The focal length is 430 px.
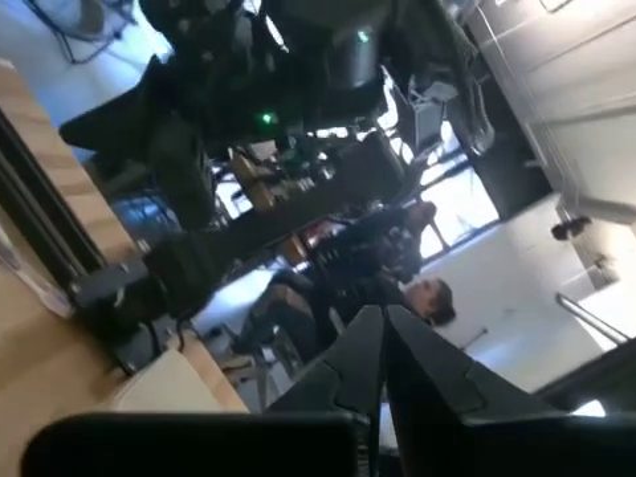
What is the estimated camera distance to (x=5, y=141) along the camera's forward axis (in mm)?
544

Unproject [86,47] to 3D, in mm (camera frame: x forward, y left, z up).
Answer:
(2888, 1492, 1240)

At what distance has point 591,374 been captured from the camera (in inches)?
19.08

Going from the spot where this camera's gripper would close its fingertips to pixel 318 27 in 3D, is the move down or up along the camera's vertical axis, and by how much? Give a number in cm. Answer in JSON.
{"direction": "up", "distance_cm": 12.3}

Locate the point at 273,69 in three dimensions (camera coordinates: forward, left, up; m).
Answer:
(0.264, 0.026, 0.103)

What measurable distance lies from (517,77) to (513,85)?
0.13m

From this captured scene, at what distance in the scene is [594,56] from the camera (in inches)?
116.83

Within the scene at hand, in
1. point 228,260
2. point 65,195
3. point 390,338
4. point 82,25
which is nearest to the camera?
point 390,338

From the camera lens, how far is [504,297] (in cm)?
443.0

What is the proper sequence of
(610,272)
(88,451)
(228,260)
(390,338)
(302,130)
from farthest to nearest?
(610,272)
(228,260)
(302,130)
(390,338)
(88,451)

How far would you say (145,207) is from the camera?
2.45 meters

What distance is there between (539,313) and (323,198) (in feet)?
14.77

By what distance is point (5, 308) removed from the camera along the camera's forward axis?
0.44 m

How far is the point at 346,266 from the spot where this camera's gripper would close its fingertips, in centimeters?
216.5

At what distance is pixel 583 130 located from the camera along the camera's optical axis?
3542mm

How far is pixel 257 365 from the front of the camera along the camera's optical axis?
2396 millimetres

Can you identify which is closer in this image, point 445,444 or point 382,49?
point 445,444

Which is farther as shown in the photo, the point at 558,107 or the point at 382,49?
the point at 558,107

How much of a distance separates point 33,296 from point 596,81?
3.77 metres

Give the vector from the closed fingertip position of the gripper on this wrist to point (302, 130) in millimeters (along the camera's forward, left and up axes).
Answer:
(177, 28, 91)

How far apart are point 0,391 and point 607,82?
377.0 cm

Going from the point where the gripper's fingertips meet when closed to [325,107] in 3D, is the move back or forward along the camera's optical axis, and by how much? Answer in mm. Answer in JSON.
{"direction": "forward", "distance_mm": 166}

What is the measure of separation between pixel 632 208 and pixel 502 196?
50.24 inches

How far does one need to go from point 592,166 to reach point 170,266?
4206 mm

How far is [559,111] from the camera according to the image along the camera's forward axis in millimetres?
3710

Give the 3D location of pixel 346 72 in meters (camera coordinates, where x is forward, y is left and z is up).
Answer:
(0.237, -0.016, 0.092)

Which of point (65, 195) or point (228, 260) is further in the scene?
point (65, 195)
